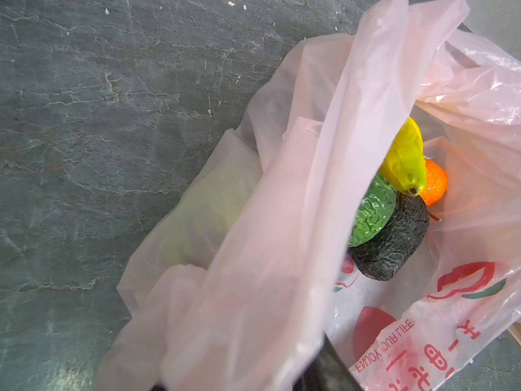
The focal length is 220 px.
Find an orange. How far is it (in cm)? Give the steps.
Pixel: (431, 194)
Opposite edges: (431, 205), (437, 165)
Apparent size = sqrt((437 - 431)**2 + (205 - 165)**2) = 40 px
Real size ~ 3.9 cm
Depth = focal length * real size / apparent size = 220 * 3.9 / 40 = 21.4 cm
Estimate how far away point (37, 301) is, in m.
0.125
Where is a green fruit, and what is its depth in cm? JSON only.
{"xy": [376, 206], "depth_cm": 16.7}
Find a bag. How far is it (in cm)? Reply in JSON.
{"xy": [487, 243], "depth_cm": 19.4}
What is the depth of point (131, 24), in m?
0.175
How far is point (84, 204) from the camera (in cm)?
14.2
